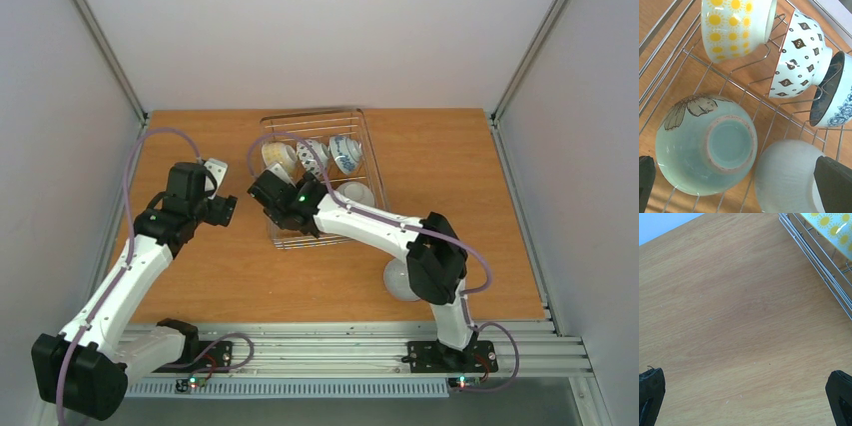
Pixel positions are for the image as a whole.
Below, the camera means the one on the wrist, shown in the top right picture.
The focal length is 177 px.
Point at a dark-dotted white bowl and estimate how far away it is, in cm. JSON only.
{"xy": [797, 54], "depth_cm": 18.2}
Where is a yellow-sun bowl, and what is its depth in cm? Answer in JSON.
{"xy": [735, 24], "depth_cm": 16.6}
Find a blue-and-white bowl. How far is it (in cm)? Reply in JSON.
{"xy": [842, 92], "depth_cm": 20.8}
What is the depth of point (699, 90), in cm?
25.1
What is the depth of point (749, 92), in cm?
28.5
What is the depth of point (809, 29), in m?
0.18
